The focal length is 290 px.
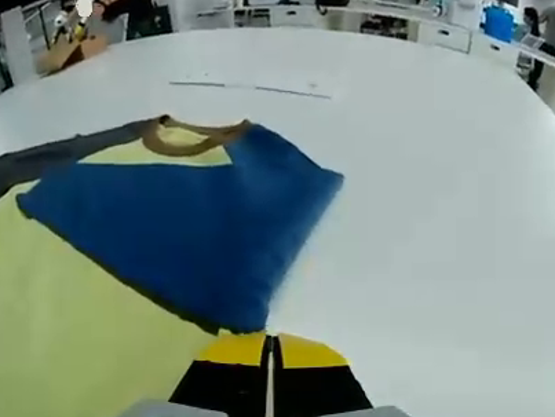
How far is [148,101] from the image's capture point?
406mm

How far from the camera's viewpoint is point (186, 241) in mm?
188

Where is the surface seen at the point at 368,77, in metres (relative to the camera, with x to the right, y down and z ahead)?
(0.150, -0.212, 0.427)

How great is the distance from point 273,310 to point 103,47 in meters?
1.436

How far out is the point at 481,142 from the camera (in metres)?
0.272

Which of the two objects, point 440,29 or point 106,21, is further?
point 440,29

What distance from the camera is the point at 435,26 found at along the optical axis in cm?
158.3

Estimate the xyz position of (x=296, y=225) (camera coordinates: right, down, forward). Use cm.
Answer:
(1.3, 1.1, 19.5)

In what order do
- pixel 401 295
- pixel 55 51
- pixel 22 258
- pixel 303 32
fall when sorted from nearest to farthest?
1. pixel 401 295
2. pixel 22 258
3. pixel 303 32
4. pixel 55 51

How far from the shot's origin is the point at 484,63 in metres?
0.565

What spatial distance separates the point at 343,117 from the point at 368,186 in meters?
0.125

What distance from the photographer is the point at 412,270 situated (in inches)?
6.48

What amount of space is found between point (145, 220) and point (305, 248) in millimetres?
119

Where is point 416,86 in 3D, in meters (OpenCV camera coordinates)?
(0.226, -0.194, 0.402)

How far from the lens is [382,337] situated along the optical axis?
5.34 inches

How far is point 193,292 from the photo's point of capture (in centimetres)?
16.0

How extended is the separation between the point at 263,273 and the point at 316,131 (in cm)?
18.0

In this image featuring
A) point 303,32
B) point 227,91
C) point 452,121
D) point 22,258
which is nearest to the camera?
point 22,258

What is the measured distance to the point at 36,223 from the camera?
0.206 meters

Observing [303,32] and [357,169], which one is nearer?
[357,169]

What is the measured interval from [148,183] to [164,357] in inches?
6.11

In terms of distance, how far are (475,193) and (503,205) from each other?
2.9cm

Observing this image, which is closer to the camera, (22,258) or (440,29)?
(22,258)
